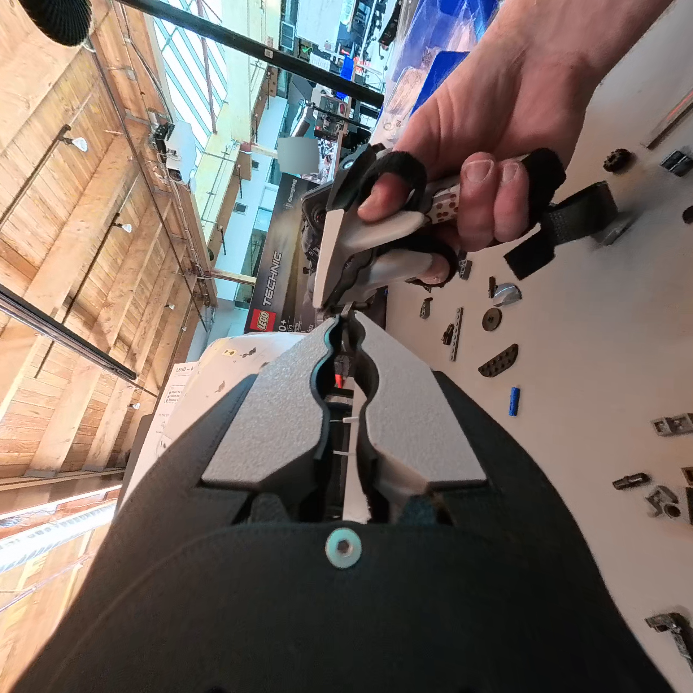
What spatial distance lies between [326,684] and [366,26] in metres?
6.39

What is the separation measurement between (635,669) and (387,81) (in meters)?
0.64

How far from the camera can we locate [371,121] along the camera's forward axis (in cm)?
333.2

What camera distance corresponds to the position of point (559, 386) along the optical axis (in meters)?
0.21

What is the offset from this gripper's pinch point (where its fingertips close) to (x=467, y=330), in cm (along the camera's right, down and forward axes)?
(13.6, -0.3, 17.5)

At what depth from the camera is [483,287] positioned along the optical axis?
1.032 ft

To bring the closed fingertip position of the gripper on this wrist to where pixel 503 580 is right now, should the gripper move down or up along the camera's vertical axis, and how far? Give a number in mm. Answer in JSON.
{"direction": "down", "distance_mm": 52}

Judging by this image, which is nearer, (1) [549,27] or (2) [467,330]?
(1) [549,27]

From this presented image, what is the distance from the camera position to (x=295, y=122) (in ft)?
9.13

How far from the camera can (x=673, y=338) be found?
0.509 ft

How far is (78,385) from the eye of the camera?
3.87m

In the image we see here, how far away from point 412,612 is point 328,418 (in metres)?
0.04

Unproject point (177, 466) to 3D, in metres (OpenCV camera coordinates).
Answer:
(-0.039, 0.027, 0.067)

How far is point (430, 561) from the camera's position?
0.05 m

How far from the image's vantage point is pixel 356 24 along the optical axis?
4225 mm

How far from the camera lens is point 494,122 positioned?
6.57 inches

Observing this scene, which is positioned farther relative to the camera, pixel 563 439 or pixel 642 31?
pixel 563 439

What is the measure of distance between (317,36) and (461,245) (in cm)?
602.9

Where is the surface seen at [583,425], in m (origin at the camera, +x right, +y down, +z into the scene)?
(0.155, 0.051, 0.190)

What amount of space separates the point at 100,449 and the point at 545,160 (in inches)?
249.49

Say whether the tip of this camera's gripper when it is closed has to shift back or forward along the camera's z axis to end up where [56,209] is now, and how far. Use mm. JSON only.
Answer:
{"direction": "forward", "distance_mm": 2993}

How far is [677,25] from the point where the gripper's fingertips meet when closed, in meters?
0.28

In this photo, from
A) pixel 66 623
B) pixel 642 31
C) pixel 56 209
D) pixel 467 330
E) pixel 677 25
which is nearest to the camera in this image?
pixel 66 623

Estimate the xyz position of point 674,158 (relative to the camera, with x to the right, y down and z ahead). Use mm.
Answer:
(186, -107, 165)

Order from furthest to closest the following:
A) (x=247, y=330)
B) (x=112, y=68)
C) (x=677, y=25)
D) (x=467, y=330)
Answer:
(x=112, y=68)
(x=247, y=330)
(x=467, y=330)
(x=677, y=25)

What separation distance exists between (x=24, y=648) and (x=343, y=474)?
5246mm

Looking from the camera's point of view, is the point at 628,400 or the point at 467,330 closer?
the point at 628,400
